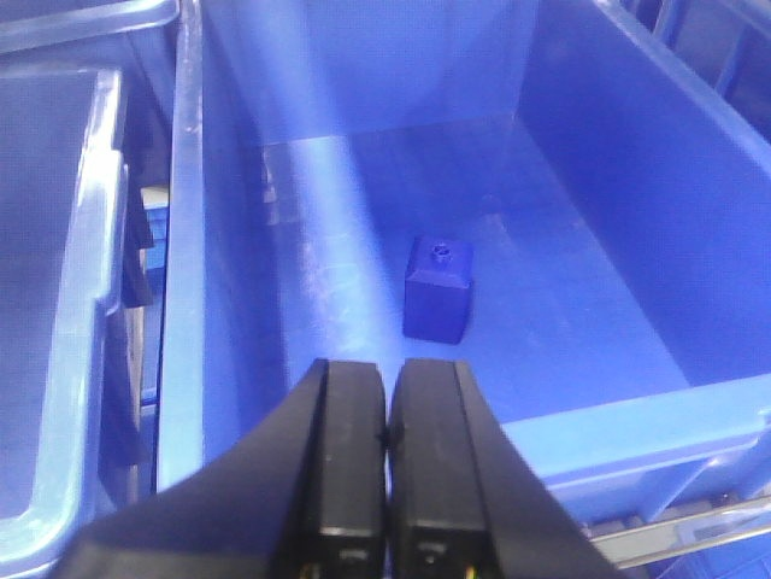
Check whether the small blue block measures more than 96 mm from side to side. No.
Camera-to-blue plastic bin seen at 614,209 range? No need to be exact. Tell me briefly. Approximately 493 mm.
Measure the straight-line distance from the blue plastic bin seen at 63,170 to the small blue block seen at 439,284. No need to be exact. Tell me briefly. Around 307 mm.
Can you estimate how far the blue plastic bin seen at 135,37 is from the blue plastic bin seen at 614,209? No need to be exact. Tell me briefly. About 395 mm.
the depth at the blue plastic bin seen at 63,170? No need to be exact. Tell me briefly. Roughly 473 mm from the viewpoint.
